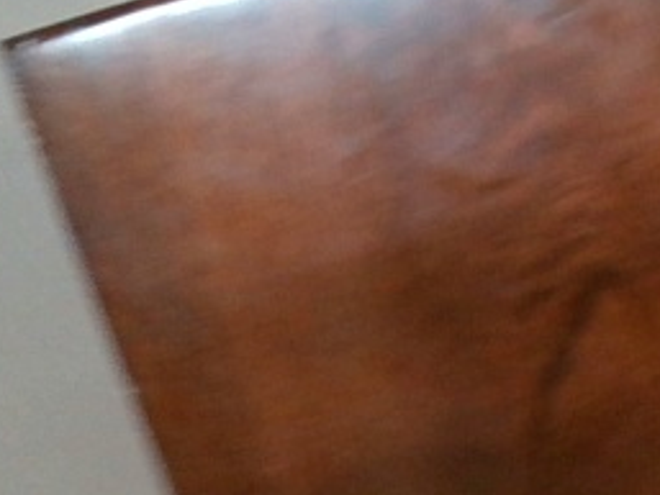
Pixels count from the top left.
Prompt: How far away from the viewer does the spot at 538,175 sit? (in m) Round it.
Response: 0.30 m

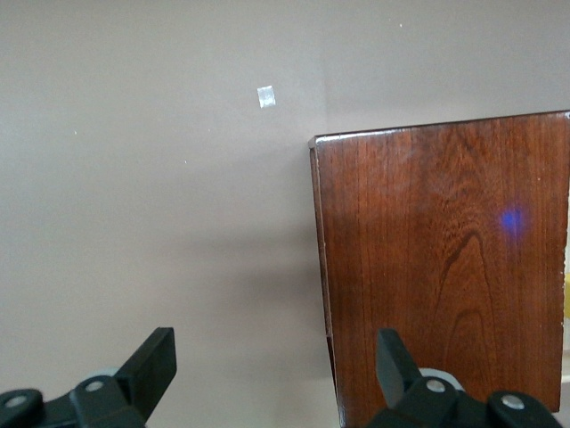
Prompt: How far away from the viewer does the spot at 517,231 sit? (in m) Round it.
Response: 0.36 m

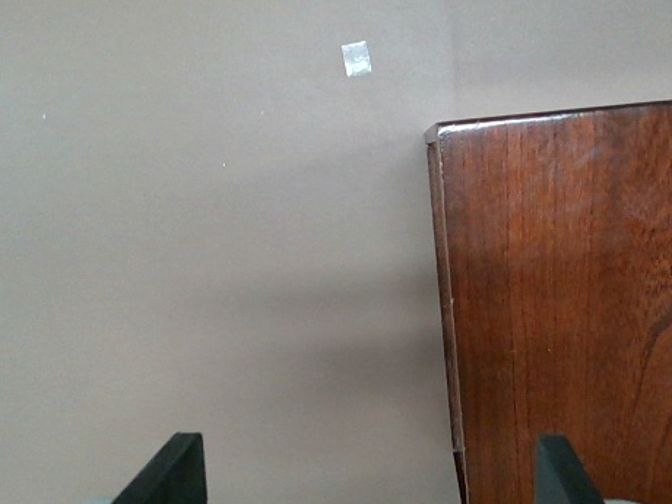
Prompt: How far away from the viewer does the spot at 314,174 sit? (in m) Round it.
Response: 0.57 m

